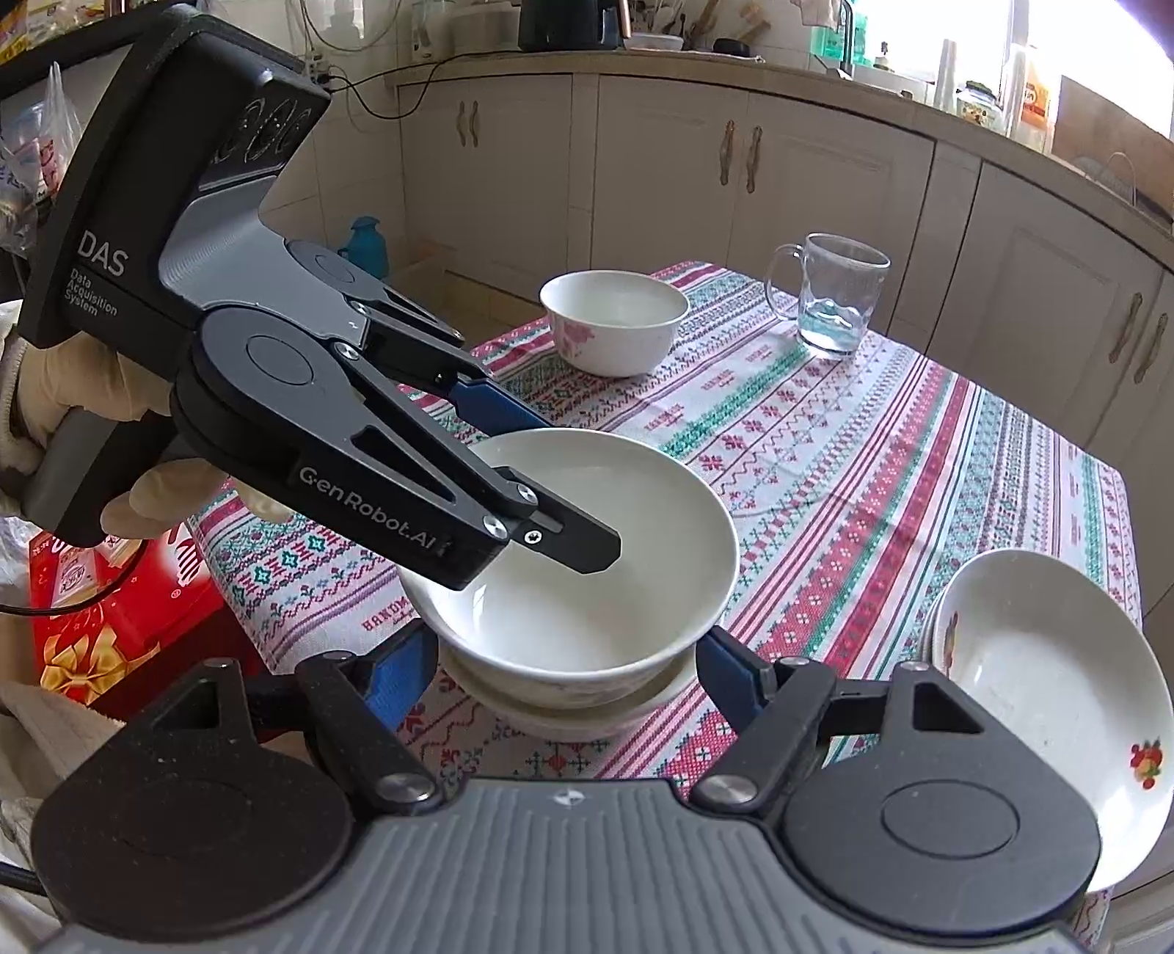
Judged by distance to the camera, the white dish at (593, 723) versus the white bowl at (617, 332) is closer.
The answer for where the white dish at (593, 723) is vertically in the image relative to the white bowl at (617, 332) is down.
